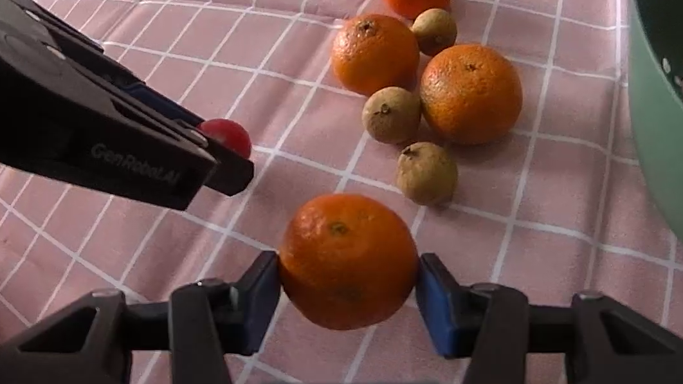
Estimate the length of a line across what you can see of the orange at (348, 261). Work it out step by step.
Physical size ≈ 3.9 cm
Edge pixels: (341, 193), (356, 329)
Size in the image = √((356 - 341)² + (329 - 193)²) = 137 px
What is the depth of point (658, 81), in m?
0.13
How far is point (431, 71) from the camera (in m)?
0.21
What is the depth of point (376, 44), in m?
0.22
